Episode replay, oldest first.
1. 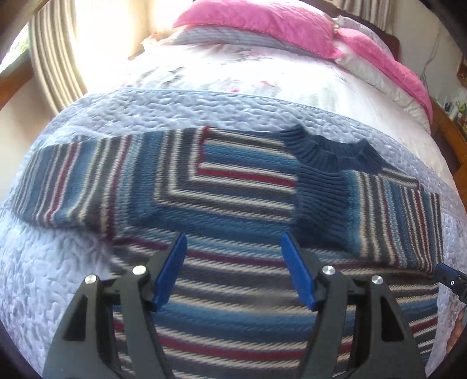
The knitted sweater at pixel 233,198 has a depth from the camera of 8.2 inches.
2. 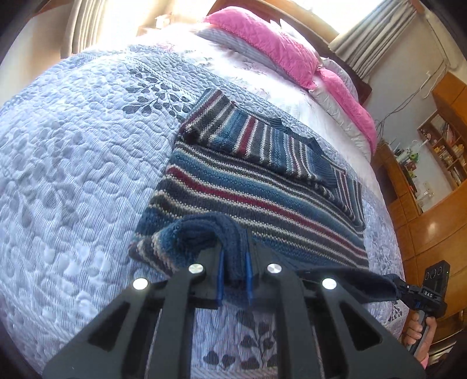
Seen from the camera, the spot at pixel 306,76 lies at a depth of 30.2 inches.
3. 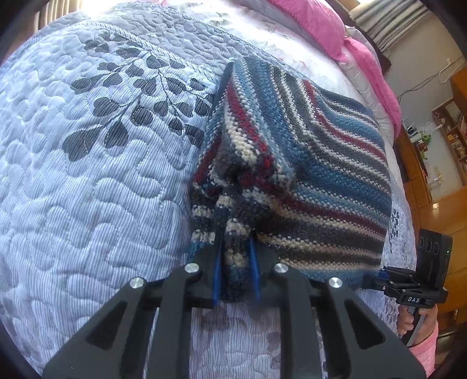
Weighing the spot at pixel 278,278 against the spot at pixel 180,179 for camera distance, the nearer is the spot at pixel 278,278.
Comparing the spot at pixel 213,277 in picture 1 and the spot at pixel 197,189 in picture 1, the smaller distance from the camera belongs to the spot at pixel 213,277 in picture 1.
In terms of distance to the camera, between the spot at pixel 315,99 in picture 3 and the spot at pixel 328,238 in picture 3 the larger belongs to the spot at pixel 315,99 in picture 3.
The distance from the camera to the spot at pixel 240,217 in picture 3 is 4.1 inches.
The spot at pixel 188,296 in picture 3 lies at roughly 2.6 inches from the camera.
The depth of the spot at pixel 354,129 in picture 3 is 7.2 inches.
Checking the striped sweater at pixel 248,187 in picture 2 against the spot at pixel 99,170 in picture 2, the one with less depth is the spot at pixel 99,170 in picture 2.
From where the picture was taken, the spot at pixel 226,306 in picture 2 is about 7.0 inches away.
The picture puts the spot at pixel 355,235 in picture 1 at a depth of 7.0 inches.
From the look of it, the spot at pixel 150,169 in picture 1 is 8.4 inches from the camera.
